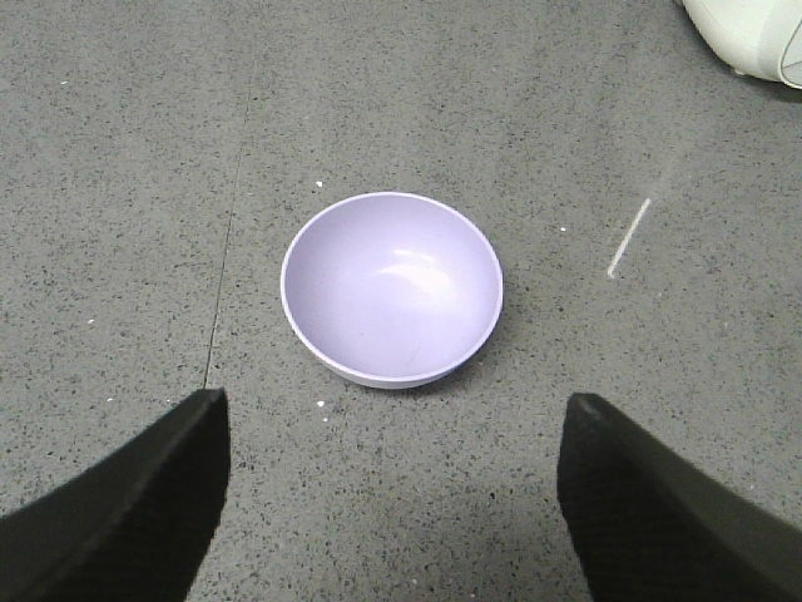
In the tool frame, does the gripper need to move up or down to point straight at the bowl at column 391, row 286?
down
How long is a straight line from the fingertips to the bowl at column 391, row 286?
11.8 inches
